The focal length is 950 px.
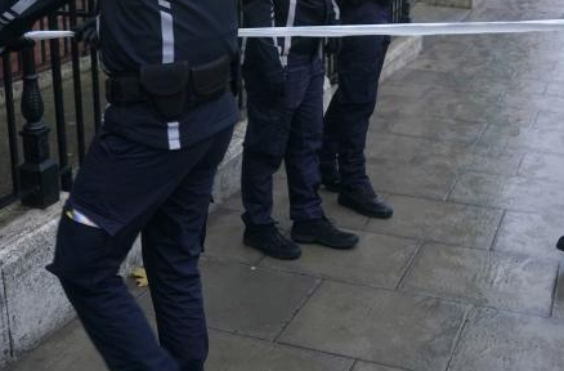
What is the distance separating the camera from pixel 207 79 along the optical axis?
2.82 m

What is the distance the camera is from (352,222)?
5305mm

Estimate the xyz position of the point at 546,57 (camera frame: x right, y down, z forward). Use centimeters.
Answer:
(282, -137, 1016)

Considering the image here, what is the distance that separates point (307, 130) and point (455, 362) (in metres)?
1.54

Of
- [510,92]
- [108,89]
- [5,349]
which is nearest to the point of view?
[108,89]

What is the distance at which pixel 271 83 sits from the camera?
4391 mm

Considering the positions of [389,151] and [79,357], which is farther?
[389,151]

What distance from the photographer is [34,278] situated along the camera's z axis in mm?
3808

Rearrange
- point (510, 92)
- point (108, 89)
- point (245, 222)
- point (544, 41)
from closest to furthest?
point (108, 89) → point (245, 222) → point (510, 92) → point (544, 41)

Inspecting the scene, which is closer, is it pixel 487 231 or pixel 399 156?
pixel 487 231

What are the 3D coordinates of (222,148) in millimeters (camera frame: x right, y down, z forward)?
(-190, -117, 3017)

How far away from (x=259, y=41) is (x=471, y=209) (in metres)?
1.86

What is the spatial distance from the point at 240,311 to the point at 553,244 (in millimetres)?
1814

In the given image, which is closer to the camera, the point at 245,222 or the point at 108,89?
the point at 108,89

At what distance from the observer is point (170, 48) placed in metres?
2.72

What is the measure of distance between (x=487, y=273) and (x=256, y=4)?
66.9 inches

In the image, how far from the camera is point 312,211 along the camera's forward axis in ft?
16.2

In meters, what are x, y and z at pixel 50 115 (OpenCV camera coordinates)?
(-1.45, -0.44, 5.92)

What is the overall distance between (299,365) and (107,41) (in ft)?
5.30

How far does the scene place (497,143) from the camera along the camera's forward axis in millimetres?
6903

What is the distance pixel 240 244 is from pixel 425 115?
3148 mm

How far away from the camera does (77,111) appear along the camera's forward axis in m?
4.29

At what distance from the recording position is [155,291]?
3.20 metres
